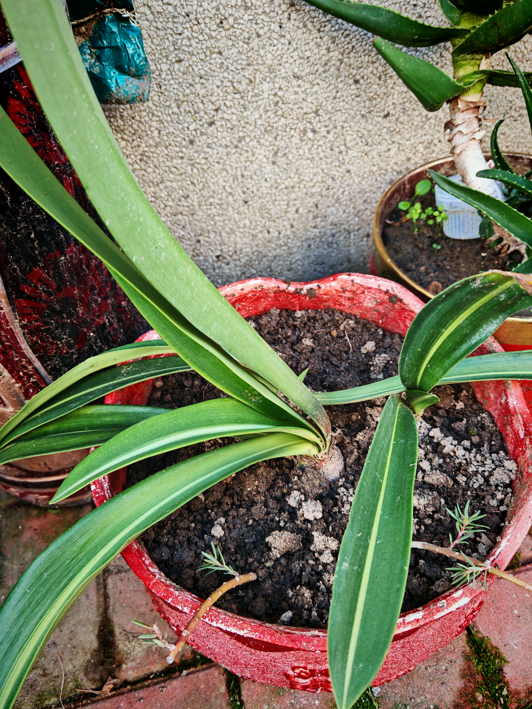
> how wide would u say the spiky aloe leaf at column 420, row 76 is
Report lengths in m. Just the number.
0.029
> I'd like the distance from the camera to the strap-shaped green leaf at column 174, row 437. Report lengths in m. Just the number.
0.331
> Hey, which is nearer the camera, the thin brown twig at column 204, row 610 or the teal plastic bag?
thin brown twig
